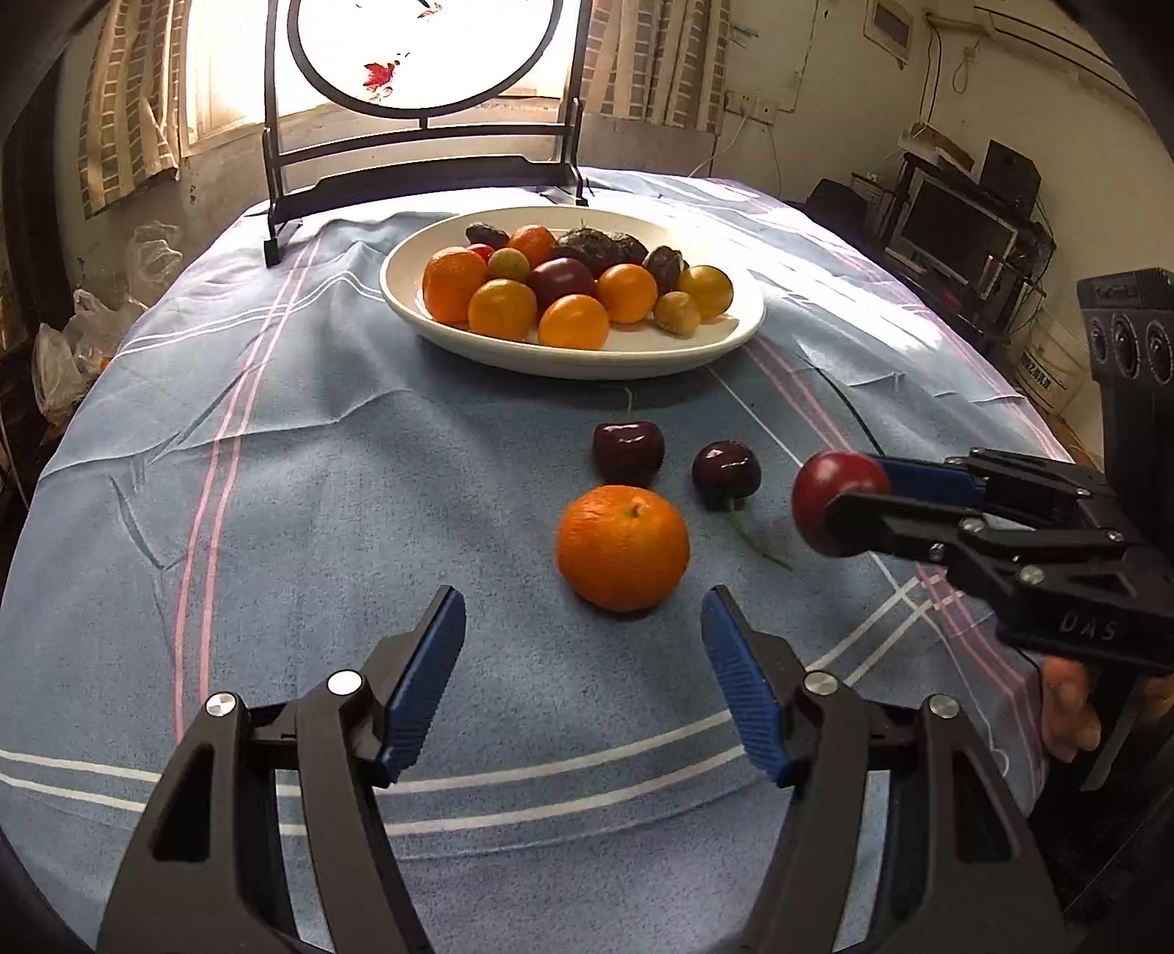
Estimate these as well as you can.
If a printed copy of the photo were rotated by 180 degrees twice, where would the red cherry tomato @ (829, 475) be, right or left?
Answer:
right
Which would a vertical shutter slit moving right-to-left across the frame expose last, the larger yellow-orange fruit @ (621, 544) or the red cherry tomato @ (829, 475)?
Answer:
the larger yellow-orange fruit
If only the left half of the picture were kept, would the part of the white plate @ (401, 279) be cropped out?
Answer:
no
